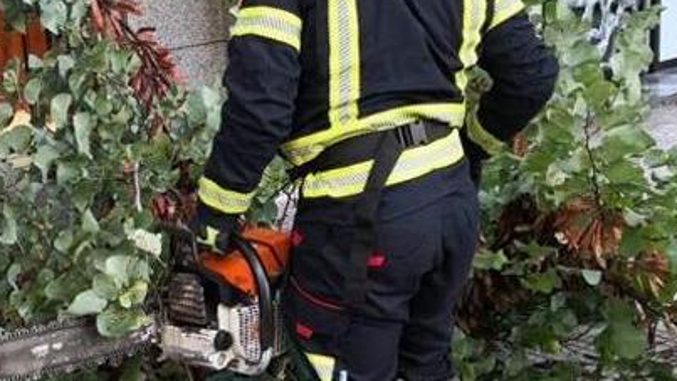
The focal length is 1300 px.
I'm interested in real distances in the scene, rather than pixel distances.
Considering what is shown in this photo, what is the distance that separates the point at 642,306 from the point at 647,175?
0.41 metres

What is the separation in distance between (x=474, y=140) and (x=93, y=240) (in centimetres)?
106

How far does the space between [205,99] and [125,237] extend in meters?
0.72

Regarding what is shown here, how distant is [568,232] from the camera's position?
3850 millimetres

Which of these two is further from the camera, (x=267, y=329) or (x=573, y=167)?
(x=573, y=167)

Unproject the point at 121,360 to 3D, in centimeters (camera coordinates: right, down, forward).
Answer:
(-54, 43, 325)

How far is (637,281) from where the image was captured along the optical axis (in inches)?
155

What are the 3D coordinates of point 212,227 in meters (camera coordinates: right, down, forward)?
(-0.28, 0.08, 2.91)

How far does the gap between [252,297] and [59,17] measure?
0.96m

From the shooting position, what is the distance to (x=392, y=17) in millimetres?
2939

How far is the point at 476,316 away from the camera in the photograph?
417 cm

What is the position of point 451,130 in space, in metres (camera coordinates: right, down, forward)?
(0.26, -0.14, 3.12)

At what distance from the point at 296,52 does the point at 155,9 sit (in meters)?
4.39

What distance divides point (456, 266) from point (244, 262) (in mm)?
516

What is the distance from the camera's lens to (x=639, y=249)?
3794 millimetres

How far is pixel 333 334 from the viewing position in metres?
3.00

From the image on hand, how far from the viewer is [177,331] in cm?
302

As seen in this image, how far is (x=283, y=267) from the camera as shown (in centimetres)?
309

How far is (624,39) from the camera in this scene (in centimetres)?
410

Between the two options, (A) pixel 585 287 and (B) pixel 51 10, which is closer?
(B) pixel 51 10

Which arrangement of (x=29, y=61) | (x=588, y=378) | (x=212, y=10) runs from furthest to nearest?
(x=212, y=10)
(x=588, y=378)
(x=29, y=61)

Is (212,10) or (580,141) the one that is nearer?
(580,141)

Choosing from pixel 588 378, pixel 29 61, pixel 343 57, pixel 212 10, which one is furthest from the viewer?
pixel 212 10
